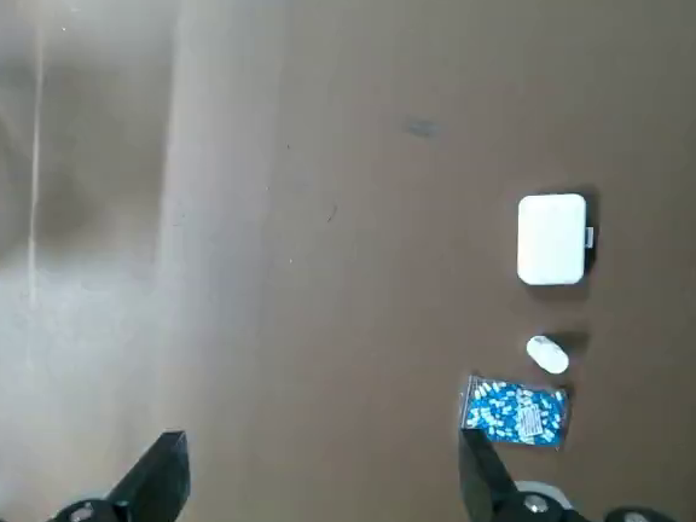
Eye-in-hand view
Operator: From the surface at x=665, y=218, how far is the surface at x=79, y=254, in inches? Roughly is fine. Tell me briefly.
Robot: The distance of the surface at x=665, y=218 from the surface at x=79, y=254 is about 29 in.
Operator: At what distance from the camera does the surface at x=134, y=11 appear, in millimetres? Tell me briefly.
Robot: Measured from the camera, the surface at x=134, y=11 is 559 mm away.
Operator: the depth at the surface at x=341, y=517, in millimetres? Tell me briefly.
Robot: From the viewpoint of this photo, the surface at x=341, y=517 is 647 mm away.
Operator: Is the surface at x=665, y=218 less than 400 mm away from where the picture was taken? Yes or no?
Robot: no
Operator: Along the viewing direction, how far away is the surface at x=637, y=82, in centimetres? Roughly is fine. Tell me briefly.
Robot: From the viewpoint of this photo, the surface at x=637, y=82 is 56 cm away.
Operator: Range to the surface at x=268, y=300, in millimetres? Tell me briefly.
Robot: In this image, the depth of the surface at x=268, y=300 is roughly 606 mm.
